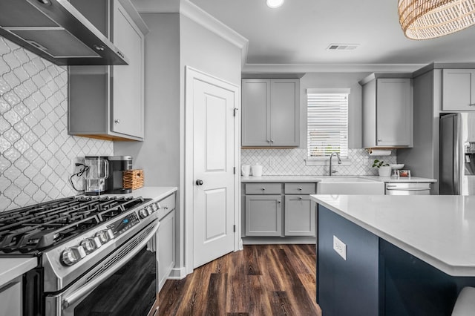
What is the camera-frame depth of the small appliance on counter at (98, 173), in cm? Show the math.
Opposite edges: (96, 156), (96, 194)
True span across the view ≈ 30.5 cm
Apparent span = 194 − 156 = 38 px
Focal length ≈ 270 px
Depth = focal length × true span ÷ apparent span = 270 × 30.5 ÷ 38 = 216.7 cm
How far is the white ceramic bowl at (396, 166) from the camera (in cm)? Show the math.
Opposite edges: (389, 164), (404, 164)
True span across the view ≈ 23.9 cm
Apparent span = 404 − 389 = 15 px
Depth = focal length × true span ÷ apparent span = 270 × 23.9 ÷ 15 = 430.2 cm
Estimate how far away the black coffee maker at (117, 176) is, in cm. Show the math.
Opposite edges: (119, 155), (119, 193)
True span across the view ≈ 32.4 cm
Apparent span = 193 − 155 = 38 px
Depth = focal length × true span ÷ apparent span = 270 × 32.4 ÷ 38 = 230.2 cm
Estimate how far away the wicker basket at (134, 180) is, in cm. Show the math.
Opposite edges: (122, 179), (144, 179)
True span across the view ≈ 19.0 cm
Apparent span = 144 − 122 = 22 px
Depth = focal length × true span ÷ apparent span = 270 × 19.0 ÷ 22 = 233.2 cm
